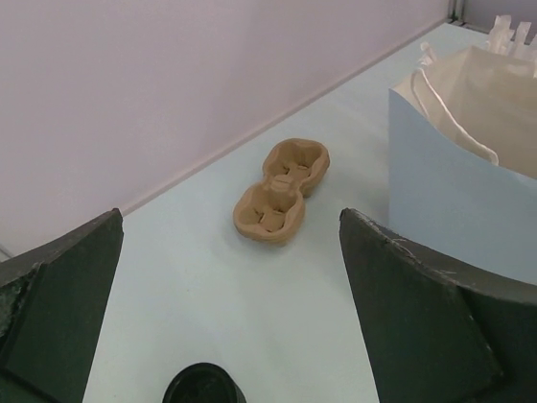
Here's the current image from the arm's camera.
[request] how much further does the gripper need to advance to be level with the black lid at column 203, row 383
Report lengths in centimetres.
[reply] Around 0.9 centimetres forward.
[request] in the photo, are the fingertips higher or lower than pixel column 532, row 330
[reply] In the photo, the fingertips appear higher than pixel column 532, row 330.
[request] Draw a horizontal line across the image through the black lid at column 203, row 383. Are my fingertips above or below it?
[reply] In the image, the fingertips are above the black lid at column 203, row 383.
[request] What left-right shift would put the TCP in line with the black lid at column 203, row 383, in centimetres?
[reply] 3.3 centimetres left to line up with the black lid at column 203, row 383.
